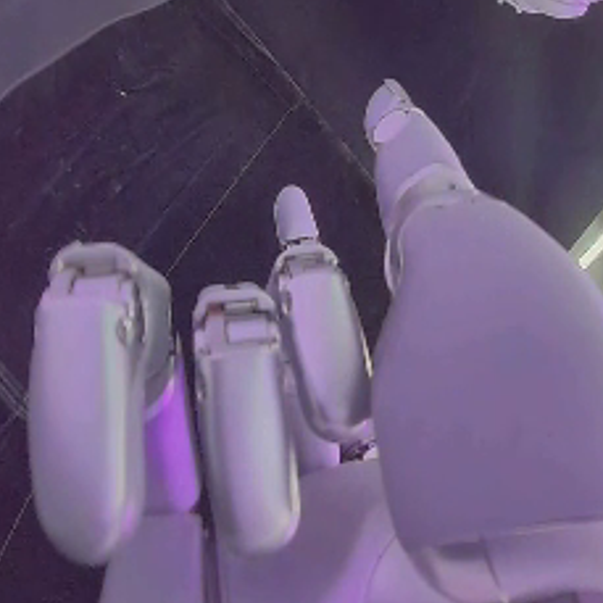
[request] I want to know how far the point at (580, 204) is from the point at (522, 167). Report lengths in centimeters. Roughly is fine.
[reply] 26 centimeters.
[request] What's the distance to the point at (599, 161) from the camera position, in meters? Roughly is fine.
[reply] 0.80 meters.
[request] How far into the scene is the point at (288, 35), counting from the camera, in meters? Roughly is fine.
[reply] 0.80 meters.
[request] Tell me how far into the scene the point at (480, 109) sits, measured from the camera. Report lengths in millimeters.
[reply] 810 millimeters.
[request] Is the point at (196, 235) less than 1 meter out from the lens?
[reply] Yes.
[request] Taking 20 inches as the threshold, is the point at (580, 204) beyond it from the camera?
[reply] Yes.
